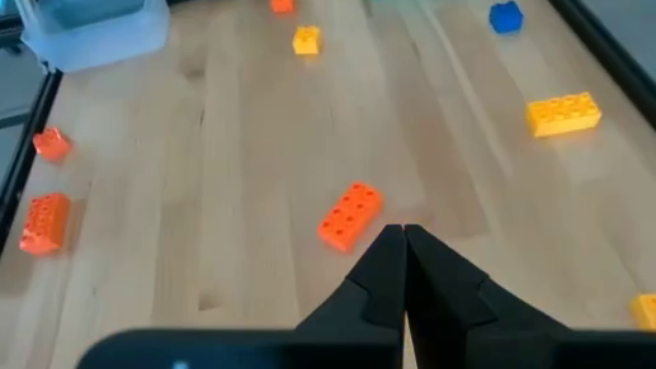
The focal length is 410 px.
- the yellow block near (569, 113) left/right of gripper: Right.
- the yellow block near (569, 113) offset from the fingertips along pointing direction: 32.4 centimeters.
